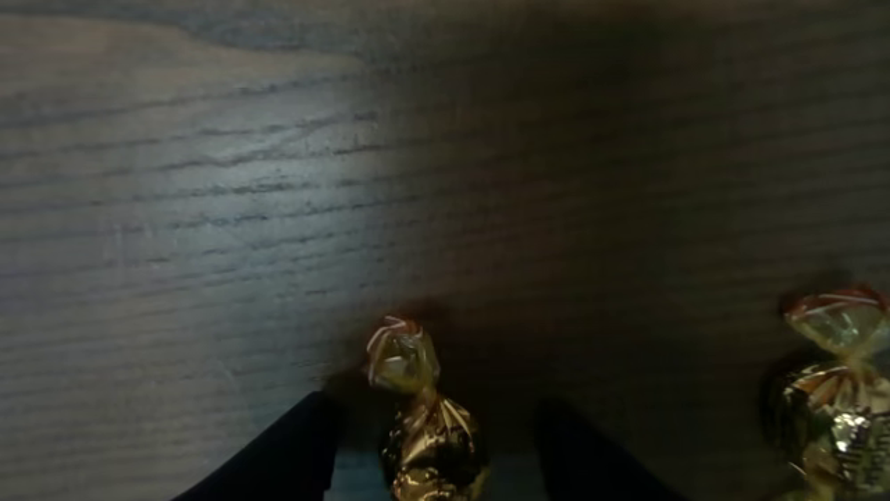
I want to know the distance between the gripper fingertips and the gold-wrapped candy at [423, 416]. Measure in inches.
0.6 in

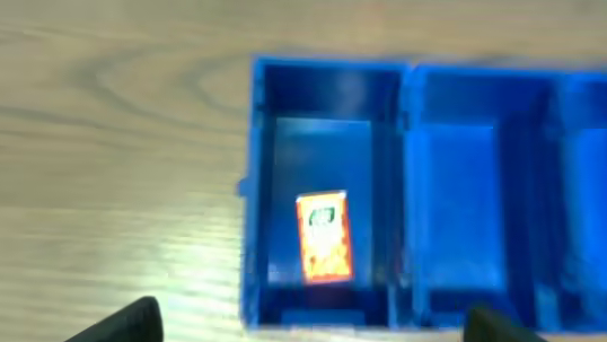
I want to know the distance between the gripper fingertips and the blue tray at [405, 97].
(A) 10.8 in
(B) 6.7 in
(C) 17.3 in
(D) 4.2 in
B

